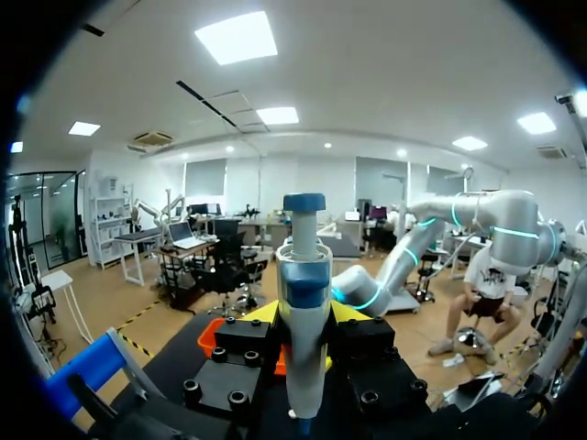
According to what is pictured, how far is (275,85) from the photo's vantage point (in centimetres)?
183.3

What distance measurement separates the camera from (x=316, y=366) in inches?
3.53

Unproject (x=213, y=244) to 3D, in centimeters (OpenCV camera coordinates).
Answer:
(-110.3, 18.1, 220.4)

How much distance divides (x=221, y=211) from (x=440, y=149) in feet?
19.398

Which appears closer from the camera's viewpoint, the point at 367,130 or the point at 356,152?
the point at 367,130

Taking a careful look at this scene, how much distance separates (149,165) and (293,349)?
588.8cm

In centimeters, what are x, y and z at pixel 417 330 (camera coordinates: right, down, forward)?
(121.1, 107.2, 160.7)

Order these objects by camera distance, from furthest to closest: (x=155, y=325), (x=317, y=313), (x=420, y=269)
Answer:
(x=420, y=269) → (x=155, y=325) → (x=317, y=313)

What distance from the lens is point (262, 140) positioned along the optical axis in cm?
377.9

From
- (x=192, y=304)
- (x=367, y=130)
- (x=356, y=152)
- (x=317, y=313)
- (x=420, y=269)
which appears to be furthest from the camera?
(x=356, y=152)

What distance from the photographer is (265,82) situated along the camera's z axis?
1.748 meters

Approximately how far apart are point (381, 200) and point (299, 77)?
164.27 inches

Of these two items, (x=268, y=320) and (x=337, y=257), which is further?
(x=337, y=257)

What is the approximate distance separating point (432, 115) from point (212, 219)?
210.91 inches

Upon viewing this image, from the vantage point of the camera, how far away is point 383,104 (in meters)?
2.127

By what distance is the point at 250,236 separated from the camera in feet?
13.516

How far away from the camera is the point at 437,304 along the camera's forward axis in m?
2.039

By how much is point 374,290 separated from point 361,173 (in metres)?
5.032

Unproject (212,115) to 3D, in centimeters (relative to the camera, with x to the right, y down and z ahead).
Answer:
(-144.2, -181.3, 245.1)

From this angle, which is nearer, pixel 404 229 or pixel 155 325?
pixel 155 325

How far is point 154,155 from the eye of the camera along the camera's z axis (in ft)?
11.554

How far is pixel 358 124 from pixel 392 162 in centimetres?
252.7

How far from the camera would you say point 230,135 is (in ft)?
11.406
